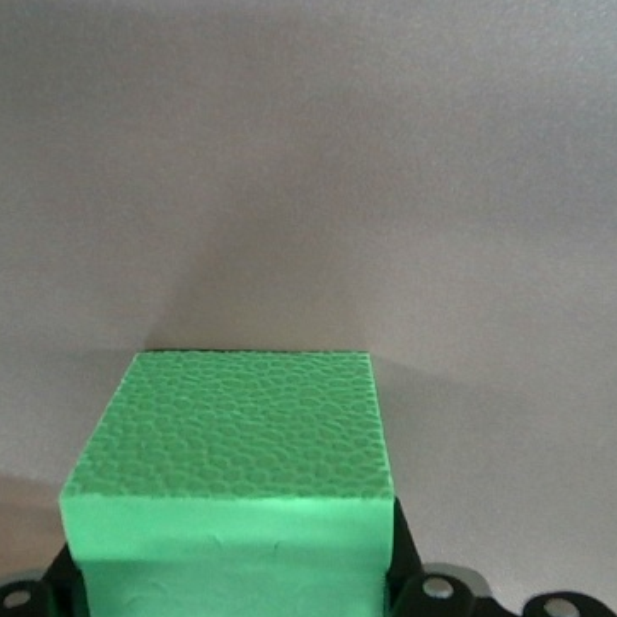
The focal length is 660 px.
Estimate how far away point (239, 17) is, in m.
0.138
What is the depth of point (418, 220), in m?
0.153
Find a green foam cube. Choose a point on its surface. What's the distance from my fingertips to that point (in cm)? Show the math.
Where the fingertips would meet: pixel (245, 525), depth ≈ 16.4 cm
Green foam cube: pixel (229, 491), depth ≈ 11.5 cm
Ahead = object depth − fingertip depth = 11.5 − 16.4 = -4.9 cm
Right of the fingertips ≈ 0.0 cm
Down from the fingertips ≈ -2.4 cm
Total distance = √(ahead² + right² + down²) = √((-4.9)² + 0.0² + (-2.4)²) = 5.5 cm
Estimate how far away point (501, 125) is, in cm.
14.3
